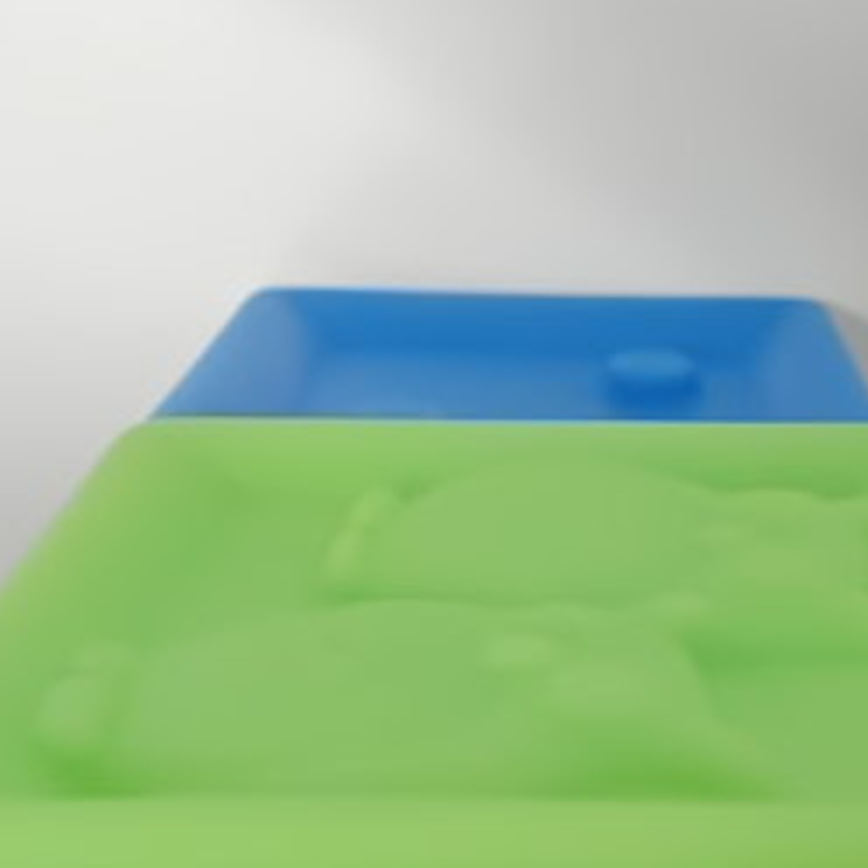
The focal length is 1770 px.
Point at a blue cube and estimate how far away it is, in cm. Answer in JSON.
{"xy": [302, 348], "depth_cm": 15.1}
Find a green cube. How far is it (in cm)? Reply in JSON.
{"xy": [428, 848], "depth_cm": 6.7}
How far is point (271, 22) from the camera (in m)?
0.157
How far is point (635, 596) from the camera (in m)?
0.086
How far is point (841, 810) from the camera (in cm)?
7.0
